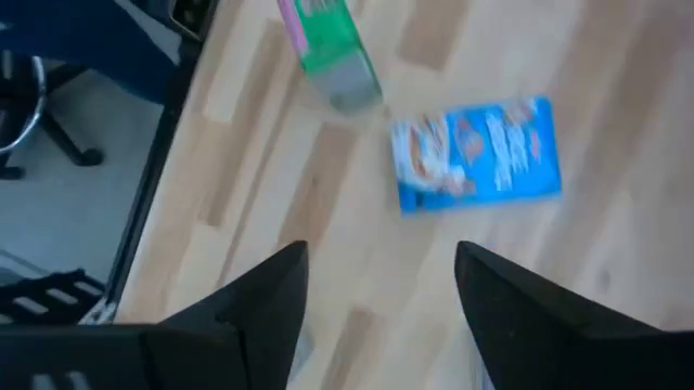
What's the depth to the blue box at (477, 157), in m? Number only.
0.266

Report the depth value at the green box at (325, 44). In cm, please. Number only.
20.4

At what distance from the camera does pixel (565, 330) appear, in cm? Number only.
6.0

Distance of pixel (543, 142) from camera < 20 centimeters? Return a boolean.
false

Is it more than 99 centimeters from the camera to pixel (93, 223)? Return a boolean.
true

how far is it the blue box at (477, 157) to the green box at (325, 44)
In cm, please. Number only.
14.0

